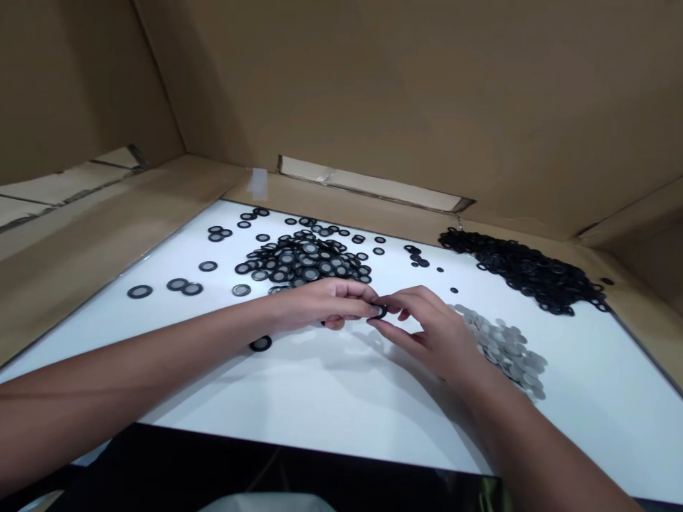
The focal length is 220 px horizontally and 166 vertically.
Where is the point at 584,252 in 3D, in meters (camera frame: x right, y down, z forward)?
(0.670, -0.012, 0.603)

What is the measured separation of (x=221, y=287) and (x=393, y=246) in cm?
31.7

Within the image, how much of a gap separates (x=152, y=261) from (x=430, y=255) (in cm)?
47.2

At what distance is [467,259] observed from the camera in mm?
473

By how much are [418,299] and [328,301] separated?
86 mm

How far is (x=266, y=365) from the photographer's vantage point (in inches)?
9.65

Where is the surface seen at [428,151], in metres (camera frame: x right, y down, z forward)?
(0.183, -0.289, 0.472)

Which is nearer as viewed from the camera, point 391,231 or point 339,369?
point 339,369

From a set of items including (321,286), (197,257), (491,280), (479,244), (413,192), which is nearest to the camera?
(321,286)

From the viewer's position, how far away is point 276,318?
8.60 inches

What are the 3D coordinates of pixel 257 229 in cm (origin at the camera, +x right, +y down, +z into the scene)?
(-15.4, -6.3, 41.8)

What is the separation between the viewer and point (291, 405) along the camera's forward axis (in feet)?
0.713

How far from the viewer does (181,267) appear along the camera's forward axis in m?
0.329

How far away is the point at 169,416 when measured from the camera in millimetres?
199

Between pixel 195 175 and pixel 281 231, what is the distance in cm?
26.9

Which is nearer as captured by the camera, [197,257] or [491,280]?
[197,257]

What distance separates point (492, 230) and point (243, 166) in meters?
0.678

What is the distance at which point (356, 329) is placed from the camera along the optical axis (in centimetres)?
29.9

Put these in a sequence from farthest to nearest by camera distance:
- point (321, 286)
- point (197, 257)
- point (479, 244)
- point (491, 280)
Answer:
point (479, 244), point (491, 280), point (197, 257), point (321, 286)

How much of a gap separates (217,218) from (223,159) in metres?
0.276

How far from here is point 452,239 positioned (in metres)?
0.504

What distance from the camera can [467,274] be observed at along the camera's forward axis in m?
0.433

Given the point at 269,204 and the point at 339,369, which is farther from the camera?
the point at 269,204
